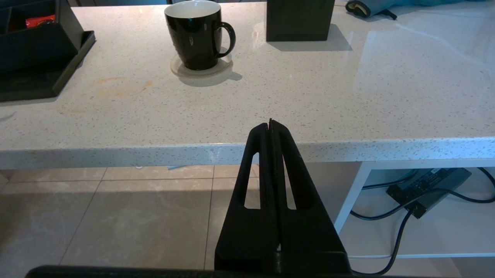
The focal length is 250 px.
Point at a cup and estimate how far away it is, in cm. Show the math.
Pixel: (195, 35)
Edges: (173, 42), (227, 23)
Size in the image = √((227 − 173)² + (42 − 23)²) = 57 px
Physical size ≈ 9.1 cm
Distance from the camera = focal length × physical size / size in the image = 250 × 9.1 / 57 = 39.9 cm
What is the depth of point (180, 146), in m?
0.29
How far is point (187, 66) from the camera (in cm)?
41.5
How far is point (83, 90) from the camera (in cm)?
38.8
